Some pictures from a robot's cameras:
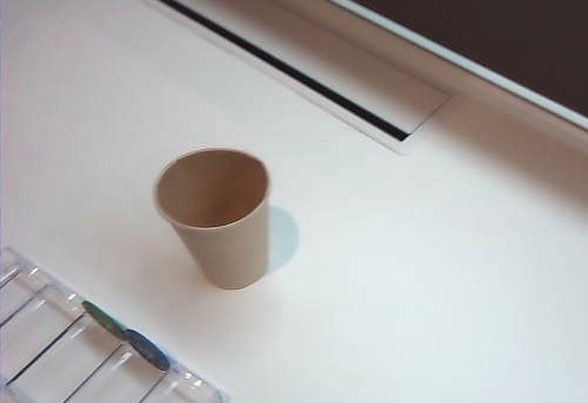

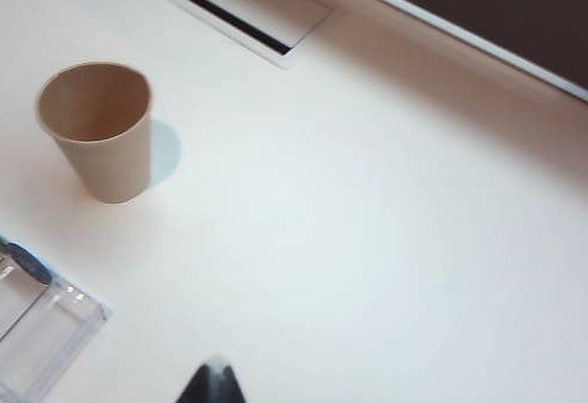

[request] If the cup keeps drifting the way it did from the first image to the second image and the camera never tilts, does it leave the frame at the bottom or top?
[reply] top
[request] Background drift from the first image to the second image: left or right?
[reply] left
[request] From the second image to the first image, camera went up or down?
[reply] up
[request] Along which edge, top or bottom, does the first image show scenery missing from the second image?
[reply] top
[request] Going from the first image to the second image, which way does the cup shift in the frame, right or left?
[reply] left
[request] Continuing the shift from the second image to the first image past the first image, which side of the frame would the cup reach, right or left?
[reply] right
